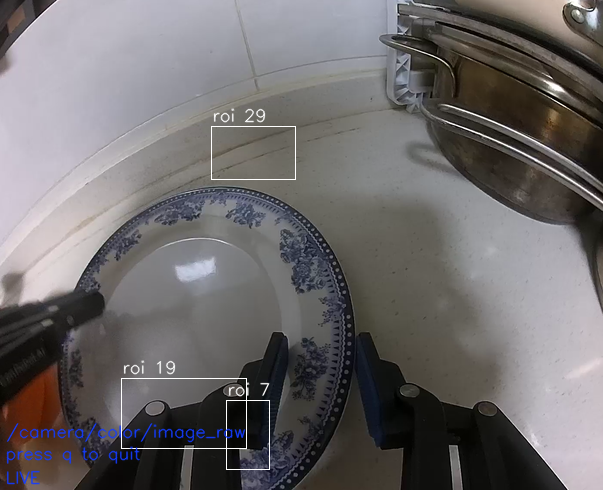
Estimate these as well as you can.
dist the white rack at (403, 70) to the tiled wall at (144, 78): 22.9 cm
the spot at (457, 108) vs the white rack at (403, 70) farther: the white rack at (403, 70)
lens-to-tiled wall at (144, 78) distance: 16.6 cm
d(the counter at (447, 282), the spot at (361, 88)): 20.0 cm
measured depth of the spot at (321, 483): 8.0 cm
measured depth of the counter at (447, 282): 12.7 cm
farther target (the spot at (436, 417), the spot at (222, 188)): the spot at (222, 188)
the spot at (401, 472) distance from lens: 7.7 cm
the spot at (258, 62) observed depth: 19.3 cm
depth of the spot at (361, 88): 22.4 cm
